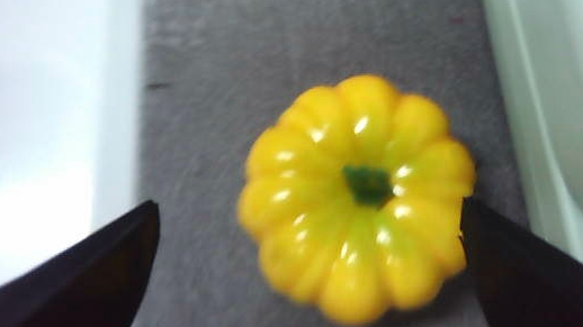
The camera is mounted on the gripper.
For the pumpkin, the width is 0.074 m.
The camera is separated from the pumpkin by 0.156 m.
